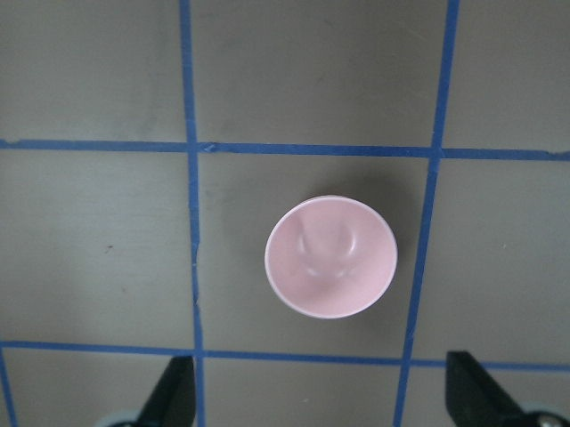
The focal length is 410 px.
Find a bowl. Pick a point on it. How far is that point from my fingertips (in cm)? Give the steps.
Where the fingertips would meet: pixel (317, 363), depth ≈ 16.0 cm
Bowl: pixel (331, 251), depth ≈ 42.7 cm
Ahead = object depth − fingertip depth = 42.7 − 16.0 = 26.7 cm
Right of the fingertips ≈ 3.5 cm
Down from the fingertips ≈ -2.0 cm
Distance = √(ahead² + right² + down²) = √(26.7² + 3.5² + (-2.0)²) = 27.0 cm
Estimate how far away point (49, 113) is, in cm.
40.1
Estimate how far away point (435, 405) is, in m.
0.483
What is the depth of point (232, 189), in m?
0.417
